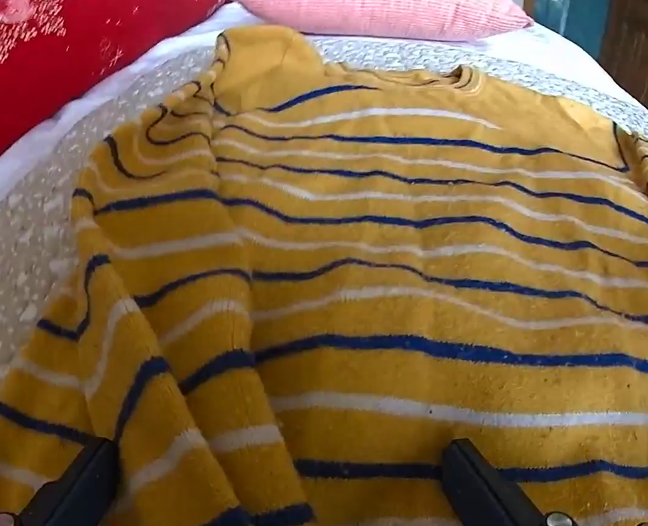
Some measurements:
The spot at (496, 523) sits 0.063 m from the camera.
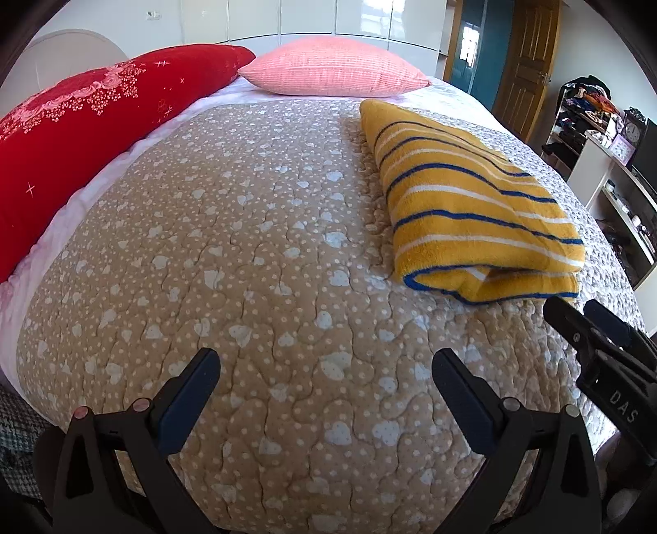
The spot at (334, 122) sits 0.362 m from the camera.
